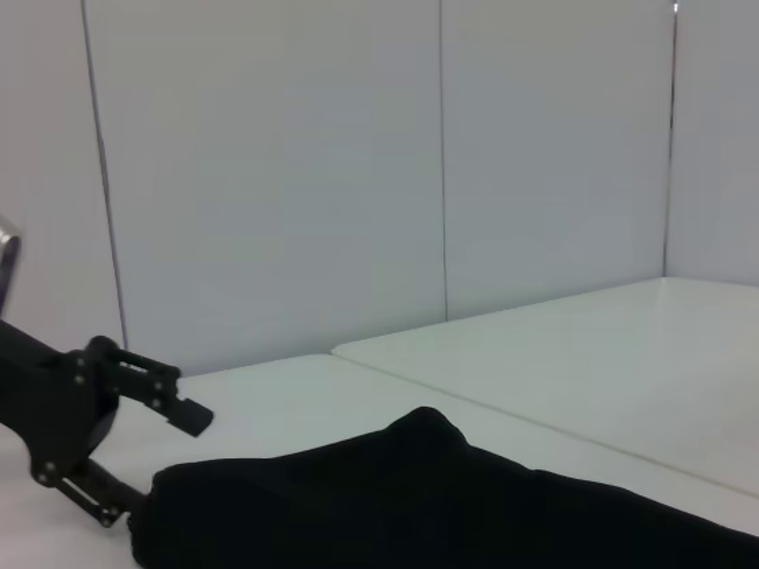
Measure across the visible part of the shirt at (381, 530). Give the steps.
Actual size ≈ 32.3 cm
Edge pixels: (130, 530), (732, 530)
Apparent size = 732 - 130 = 602 px
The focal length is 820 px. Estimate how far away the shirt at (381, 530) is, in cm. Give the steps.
Depth = focal length · actual size / apparent size = 820 · 32.3 / 602 = 44.0 cm
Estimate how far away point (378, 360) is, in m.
0.840
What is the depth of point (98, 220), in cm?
75.9
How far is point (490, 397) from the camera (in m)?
0.694
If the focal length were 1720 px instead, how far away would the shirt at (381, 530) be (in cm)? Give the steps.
Depth = focal length · actual size / apparent size = 1720 · 32.3 / 602 = 92.3 cm
